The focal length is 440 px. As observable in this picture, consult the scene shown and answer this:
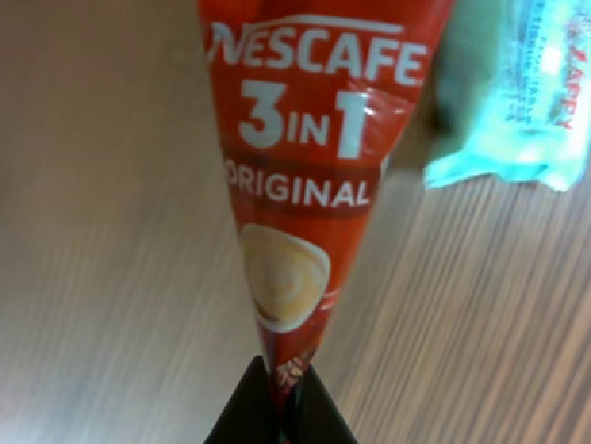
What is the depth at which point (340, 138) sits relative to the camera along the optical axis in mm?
65

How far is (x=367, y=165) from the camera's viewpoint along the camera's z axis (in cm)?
6.8

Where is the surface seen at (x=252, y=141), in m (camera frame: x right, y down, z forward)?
(-0.007, -0.012, 0.067)

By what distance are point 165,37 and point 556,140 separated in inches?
6.29

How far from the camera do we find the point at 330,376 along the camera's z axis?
0.202 meters

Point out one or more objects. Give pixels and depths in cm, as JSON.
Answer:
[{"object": "pale turquoise plastic wrapper", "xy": [524, 83], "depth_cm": 17.1}]

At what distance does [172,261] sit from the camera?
0.175 metres

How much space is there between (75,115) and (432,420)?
0.212 meters

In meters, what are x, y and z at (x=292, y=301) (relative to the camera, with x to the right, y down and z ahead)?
(0.000, 0.013, 0.072)

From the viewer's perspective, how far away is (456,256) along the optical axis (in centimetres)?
20.9

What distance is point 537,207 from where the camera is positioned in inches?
8.54

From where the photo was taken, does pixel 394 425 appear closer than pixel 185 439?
No

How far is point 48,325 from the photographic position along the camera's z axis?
0.548 ft

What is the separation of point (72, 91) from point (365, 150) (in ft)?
0.428

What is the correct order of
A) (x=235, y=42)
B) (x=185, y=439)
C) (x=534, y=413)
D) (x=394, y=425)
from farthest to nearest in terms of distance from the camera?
1. (x=534, y=413)
2. (x=394, y=425)
3. (x=185, y=439)
4. (x=235, y=42)

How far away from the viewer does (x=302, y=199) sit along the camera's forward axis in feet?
0.221

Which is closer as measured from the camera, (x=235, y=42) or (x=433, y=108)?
(x=235, y=42)
